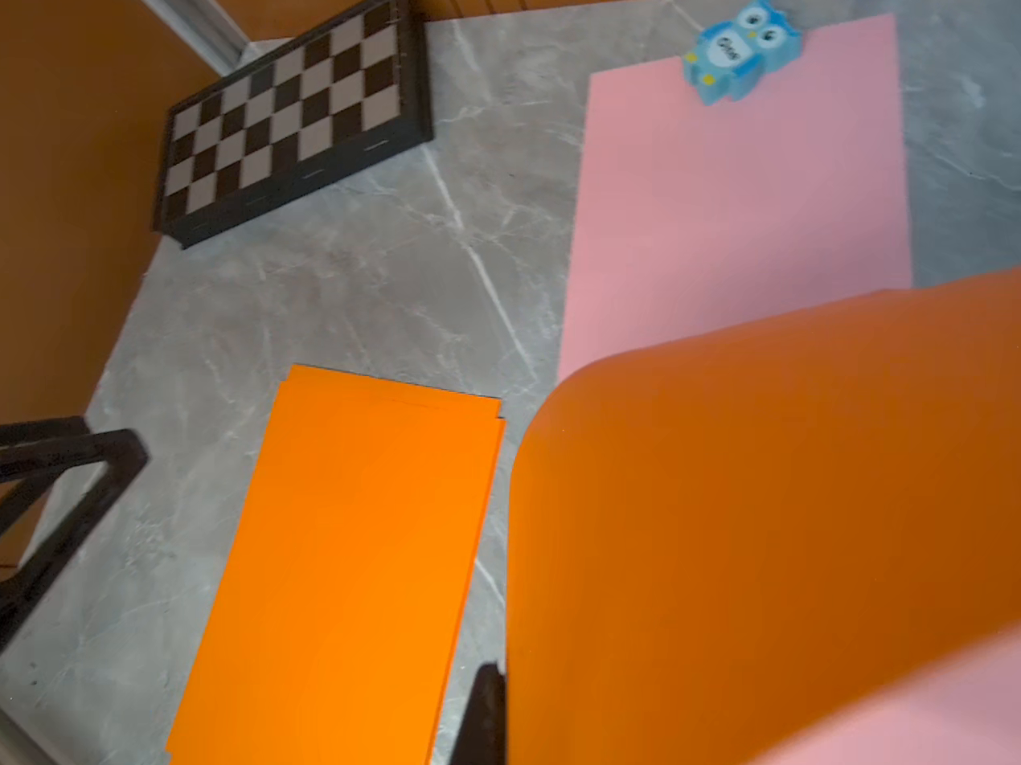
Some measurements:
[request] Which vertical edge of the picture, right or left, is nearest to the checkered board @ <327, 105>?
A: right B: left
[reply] B
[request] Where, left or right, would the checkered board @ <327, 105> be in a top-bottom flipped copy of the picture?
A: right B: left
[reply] B
